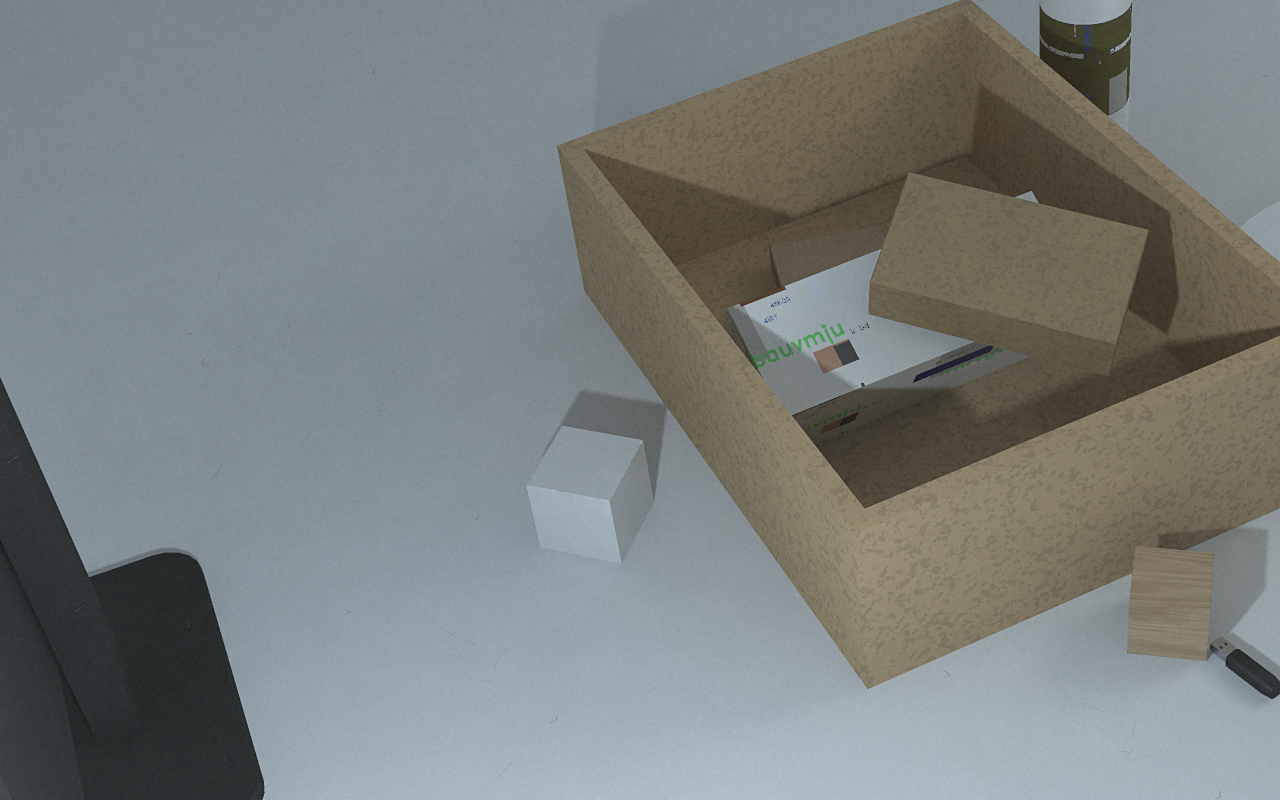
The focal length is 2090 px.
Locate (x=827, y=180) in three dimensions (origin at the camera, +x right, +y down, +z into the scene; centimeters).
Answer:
(12.8, -14.9, 142.5)

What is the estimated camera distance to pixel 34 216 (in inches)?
61.56

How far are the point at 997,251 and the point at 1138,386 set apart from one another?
14.5cm

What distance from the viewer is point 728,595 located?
3.902 feet

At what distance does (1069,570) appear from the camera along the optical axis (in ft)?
3.73

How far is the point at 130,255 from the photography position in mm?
1511

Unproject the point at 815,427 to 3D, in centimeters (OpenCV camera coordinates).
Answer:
(10.4, 1.6, 123.6)

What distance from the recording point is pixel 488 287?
4.687 ft

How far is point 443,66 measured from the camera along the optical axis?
64.77 inches

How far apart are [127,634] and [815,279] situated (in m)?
0.45

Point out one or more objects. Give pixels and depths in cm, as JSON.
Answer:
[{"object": "box", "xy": [1007, 272], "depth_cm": 118.6}, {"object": "plug", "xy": [1246, 668], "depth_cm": 109.1}]

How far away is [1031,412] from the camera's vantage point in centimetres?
126.4

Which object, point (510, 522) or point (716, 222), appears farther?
point (716, 222)

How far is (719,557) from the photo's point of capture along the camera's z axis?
3.977 feet

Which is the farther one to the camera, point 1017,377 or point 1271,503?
point 1017,377

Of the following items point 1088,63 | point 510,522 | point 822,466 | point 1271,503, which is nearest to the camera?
point 822,466

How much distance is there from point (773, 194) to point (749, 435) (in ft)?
0.98

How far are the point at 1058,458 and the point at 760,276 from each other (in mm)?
363
